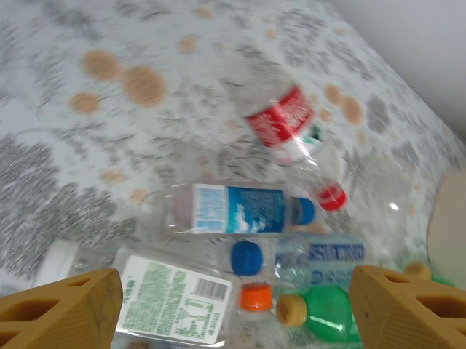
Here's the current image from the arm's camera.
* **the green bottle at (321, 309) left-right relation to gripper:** Right.
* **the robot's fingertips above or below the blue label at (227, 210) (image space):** Below.
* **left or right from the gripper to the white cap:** Left.
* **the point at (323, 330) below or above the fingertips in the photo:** Below.
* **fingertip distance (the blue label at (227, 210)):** 14.4 cm.
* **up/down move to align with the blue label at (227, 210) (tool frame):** Down 5.7 cm.
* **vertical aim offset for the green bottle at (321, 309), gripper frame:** Down 17.9 cm.
